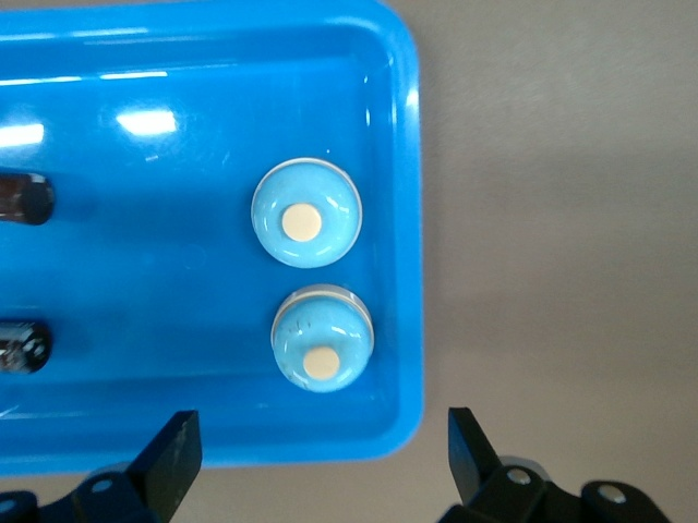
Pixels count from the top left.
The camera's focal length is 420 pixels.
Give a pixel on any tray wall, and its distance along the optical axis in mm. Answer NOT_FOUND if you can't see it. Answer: (x=406, y=163), 217 mm
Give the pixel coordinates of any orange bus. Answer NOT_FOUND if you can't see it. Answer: NOT_FOUND
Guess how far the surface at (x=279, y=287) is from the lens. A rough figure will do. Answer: 267 mm
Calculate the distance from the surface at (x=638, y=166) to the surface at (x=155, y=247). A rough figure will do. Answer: 297 mm
